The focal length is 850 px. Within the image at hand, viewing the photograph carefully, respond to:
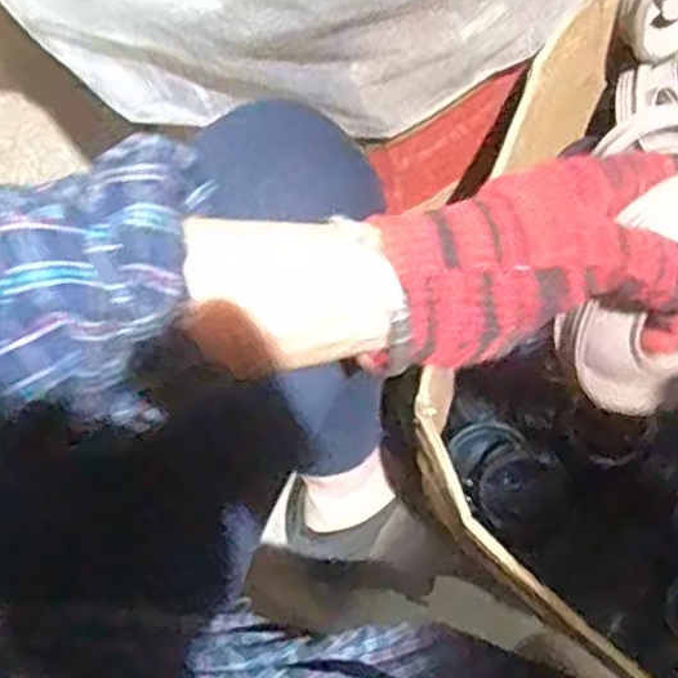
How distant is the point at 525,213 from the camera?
1.045 ft

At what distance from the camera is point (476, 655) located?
1.777 feet

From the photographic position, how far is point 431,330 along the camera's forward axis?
330 mm

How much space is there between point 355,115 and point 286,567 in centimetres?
47.0

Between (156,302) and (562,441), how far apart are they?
1.381ft

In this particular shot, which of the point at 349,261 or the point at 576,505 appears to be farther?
the point at 576,505

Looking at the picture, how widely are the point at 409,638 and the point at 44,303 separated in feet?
1.14

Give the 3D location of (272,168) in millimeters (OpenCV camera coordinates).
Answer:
(-31, -83, 441)

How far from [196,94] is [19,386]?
0.847ft

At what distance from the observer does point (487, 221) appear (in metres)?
0.32

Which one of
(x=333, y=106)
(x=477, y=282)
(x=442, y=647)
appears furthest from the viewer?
(x=442, y=647)

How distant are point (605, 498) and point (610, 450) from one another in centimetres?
3.9

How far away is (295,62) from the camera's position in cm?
45.8

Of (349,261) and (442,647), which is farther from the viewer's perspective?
(442,647)

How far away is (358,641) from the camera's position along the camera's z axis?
50.9cm

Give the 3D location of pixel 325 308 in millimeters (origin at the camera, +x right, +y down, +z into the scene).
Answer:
(-4, -11, 333)

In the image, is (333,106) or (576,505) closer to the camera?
(333,106)

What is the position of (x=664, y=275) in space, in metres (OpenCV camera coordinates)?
(0.127, -0.025, 0.321)

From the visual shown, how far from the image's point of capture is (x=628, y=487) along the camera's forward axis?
632mm

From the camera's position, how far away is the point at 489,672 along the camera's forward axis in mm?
530

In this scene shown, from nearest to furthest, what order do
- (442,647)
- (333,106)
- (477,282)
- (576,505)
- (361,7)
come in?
(477,282) → (361,7) → (333,106) → (442,647) → (576,505)

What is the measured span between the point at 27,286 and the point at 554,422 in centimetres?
44.9

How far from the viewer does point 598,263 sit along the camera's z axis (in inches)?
12.38
